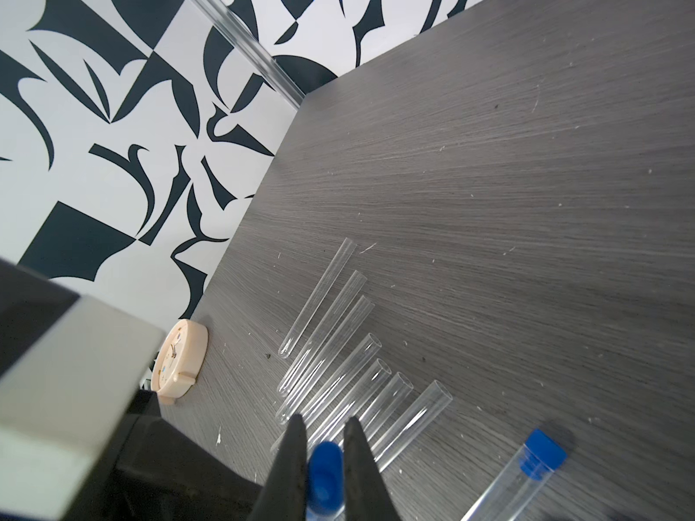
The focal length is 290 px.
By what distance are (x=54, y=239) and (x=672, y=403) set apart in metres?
0.791

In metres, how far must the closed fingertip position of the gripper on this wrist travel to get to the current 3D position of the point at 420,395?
0.144

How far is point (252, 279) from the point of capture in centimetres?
50.5

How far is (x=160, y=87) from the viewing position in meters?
0.584

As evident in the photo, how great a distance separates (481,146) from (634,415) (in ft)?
0.721

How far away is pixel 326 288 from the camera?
34.9 centimetres

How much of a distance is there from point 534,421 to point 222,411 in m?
0.378

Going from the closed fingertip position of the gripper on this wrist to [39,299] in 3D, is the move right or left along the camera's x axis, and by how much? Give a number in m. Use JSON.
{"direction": "left", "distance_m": 0.064}

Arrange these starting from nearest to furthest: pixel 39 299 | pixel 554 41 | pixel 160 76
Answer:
1. pixel 39 299
2. pixel 554 41
3. pixel 160 76

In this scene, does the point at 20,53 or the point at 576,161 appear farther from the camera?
the point at 20,53

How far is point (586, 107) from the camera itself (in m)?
0.230

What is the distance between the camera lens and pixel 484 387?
19.3 cm

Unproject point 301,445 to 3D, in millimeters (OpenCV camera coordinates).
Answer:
(-14, 53, 89)

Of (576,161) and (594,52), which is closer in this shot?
(576,161)

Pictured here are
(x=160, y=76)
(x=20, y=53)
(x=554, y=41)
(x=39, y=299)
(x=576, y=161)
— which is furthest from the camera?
(x=160, y=76)

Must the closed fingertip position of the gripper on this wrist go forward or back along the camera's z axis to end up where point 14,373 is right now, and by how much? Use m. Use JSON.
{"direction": "back", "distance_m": 0.044}

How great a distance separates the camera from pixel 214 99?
2.128 feet

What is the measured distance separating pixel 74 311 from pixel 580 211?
0.259 metres

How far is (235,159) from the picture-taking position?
69.2 cm

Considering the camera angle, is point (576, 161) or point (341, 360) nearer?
point (576, 161)

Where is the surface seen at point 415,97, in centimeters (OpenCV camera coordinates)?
(9.0, -20.5, 39.8)

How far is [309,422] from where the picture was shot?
282 mm

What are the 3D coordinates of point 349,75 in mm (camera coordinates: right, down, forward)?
(3, -356, 604)

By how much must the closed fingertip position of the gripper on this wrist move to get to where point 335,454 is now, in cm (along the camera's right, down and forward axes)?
(0.0, -0.5, -2.1)

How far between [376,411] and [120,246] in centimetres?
61.0

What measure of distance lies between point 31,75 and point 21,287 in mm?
684

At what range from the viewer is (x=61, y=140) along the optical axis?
50.2 centimetres
